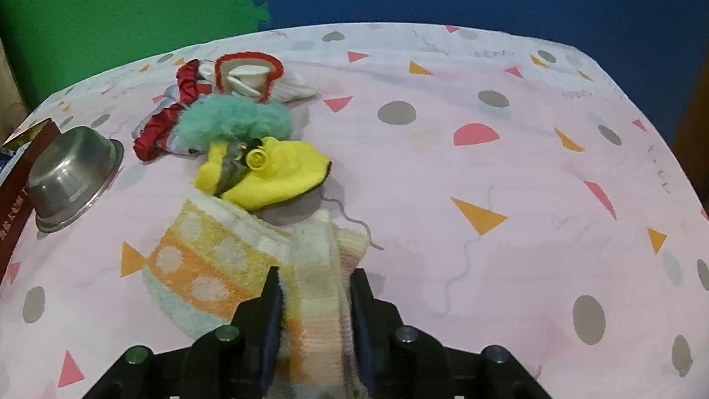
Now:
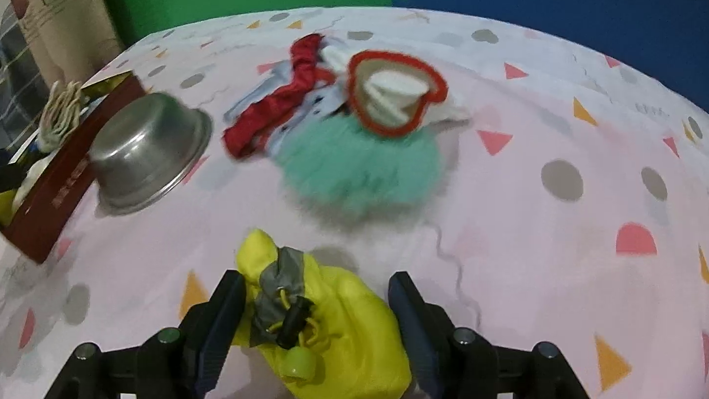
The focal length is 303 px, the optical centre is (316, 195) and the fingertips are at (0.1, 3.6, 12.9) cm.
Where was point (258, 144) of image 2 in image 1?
[160, 146]
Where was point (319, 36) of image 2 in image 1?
[197, 60]
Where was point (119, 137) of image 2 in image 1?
[50, 164]
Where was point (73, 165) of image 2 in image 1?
[11, 202]
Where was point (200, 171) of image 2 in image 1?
[119, 178]
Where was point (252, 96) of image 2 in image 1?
[152, 113]
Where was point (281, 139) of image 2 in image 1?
[177, 136]
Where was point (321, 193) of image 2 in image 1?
[199, 144]
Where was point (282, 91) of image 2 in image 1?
[174, 105]
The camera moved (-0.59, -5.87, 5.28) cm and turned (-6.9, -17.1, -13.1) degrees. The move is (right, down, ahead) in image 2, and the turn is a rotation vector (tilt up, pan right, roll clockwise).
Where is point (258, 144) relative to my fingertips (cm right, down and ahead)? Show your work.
In image 1: (160, 146)
Lens distortion: too large to triangulate
Depth ≈ 19.8 cm
Right of the camera = (x − centre x) × depth ÷ focal length = (258 − 316) × 19.8 ÷ 303 = -3.8 cm
Down from the camera = (y − centre y) × depth ÷ focal length = (144 − 195) × 19.8 ÷ 303 = -3.3 cm
Offset = (right, down, depth) − fingertips = (-3.8, -3.3, 19.8) − (0.1, 3.6, 12.9) = (-3.9, -6.9, 6.9) cm
Between the fingers? no
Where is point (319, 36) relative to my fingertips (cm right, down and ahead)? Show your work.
In image 1: (197, 60)
Lens distortion: too large to triangulate
Depth ≈ 21.6 cm
Right of the camera ≈ 0.2 cm
Down from the camera ≈ -12.6 cm
Offset = (right, down, depth) − fingertips = (0.2, -12.6, 21.6) − (0.1, 3.6, 12.9) = (0.1, -16.2, 8.7) cm
Between the fingers? no
